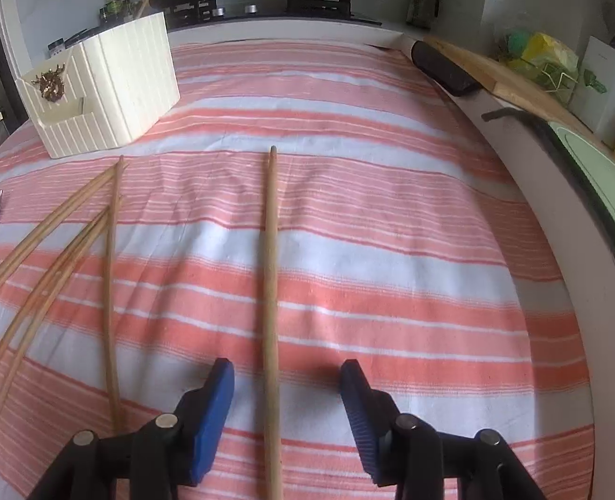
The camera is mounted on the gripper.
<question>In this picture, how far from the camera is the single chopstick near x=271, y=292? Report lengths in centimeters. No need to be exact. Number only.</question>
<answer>14</answer>
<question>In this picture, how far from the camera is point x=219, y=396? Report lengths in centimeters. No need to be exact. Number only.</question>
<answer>9</answer>
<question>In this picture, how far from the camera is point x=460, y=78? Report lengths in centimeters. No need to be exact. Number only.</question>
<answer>28</answer>
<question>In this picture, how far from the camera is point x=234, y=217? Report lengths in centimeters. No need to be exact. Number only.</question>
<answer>17</answer>
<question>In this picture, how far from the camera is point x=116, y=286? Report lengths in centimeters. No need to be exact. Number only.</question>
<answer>14</answer>
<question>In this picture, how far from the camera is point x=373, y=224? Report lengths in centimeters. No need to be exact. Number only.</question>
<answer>17</answer>
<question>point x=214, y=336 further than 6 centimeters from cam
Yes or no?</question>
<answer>Yes.</answer>
